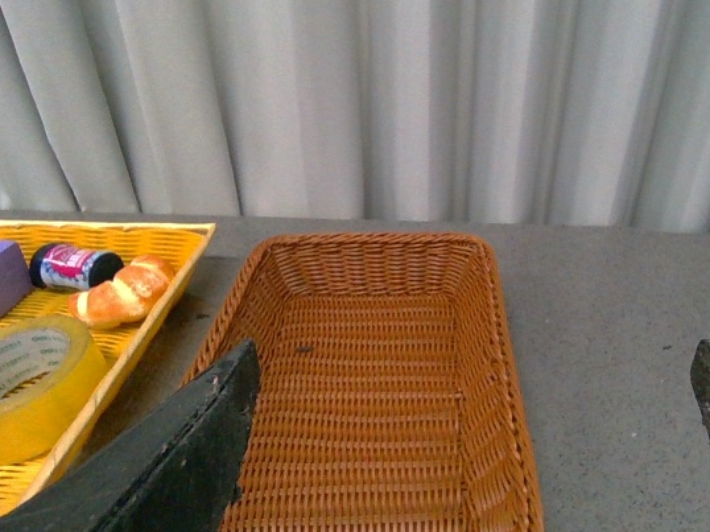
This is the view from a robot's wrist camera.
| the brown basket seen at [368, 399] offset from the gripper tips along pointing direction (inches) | 9.0 |
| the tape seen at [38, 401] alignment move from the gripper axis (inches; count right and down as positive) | [-11.1, 8.7] |
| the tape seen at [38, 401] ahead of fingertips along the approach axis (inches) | 7.3 |
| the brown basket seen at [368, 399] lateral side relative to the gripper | left |
